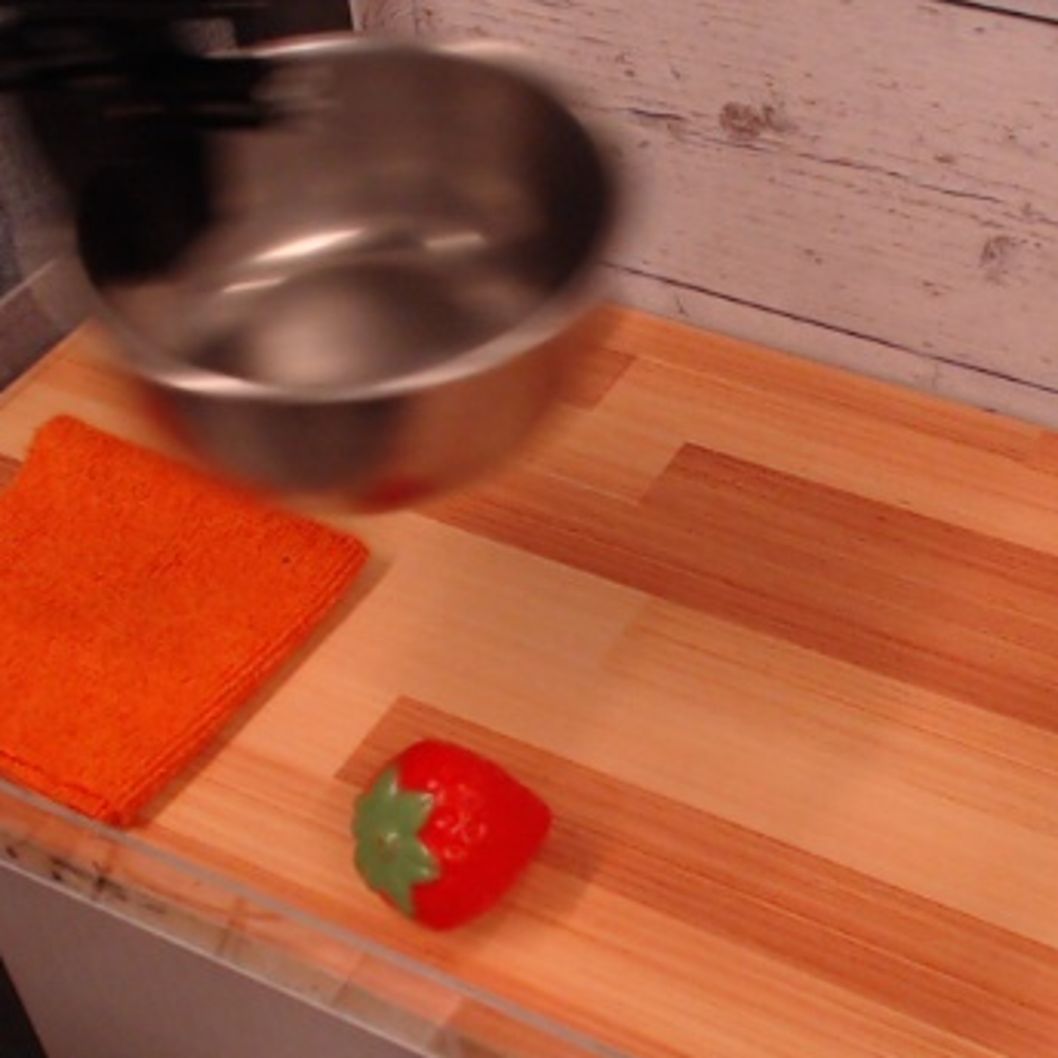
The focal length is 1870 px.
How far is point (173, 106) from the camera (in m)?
0.377
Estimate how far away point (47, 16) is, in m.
0.365
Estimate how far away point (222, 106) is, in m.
0.370
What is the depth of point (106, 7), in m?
0.359
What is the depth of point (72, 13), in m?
0.363
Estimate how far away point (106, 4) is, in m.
0.358
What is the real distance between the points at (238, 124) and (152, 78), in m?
0.021
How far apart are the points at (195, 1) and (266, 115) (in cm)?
2.5
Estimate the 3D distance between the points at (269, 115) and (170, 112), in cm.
2.7
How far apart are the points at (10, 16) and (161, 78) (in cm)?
3.1
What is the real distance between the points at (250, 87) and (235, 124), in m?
0.012
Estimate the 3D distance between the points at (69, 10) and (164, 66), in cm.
2.1
